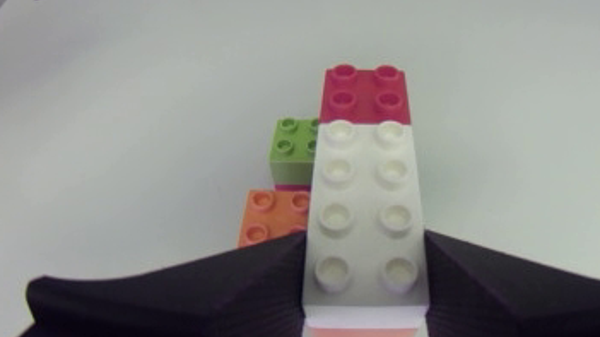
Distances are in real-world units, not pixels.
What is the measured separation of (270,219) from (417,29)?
0.231 metres

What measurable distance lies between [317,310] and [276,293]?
2.2 centimetres

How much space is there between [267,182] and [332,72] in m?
0.116

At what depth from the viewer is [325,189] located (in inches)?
4.39

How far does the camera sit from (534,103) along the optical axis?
24.8cm

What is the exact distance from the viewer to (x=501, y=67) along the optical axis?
270 mm

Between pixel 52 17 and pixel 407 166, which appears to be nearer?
pixel 407 166

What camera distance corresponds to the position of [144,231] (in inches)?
9.13

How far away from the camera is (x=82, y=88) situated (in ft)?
1.031

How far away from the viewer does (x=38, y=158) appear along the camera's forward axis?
27.7 centimetres

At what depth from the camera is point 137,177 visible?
0.836ft

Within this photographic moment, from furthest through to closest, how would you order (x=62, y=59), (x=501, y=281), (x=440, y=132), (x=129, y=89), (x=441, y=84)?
(x=62, y=59)
(x=129, y=89)
(x=441, y=84)
(x=440, y=132)
(x=501, y=281)

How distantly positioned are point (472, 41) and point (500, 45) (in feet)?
0.081

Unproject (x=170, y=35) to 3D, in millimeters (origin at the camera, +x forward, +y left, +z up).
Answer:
(337, 126, 120)

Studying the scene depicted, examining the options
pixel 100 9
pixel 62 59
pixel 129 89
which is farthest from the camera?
pixel 100 9

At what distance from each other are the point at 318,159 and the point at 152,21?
318 millimetres

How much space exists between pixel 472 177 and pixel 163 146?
0.688 feet

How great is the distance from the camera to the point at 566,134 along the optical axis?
0.755ft

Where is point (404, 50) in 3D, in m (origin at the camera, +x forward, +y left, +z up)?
(0.290, -0.081, 0.093)

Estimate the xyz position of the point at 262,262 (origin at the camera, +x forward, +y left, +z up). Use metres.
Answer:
(0.075, 0.008, -0.018)

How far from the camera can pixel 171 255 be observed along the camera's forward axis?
8.74 inches

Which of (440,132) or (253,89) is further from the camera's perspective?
(253,89)

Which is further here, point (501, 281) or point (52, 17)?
point (52, 17)
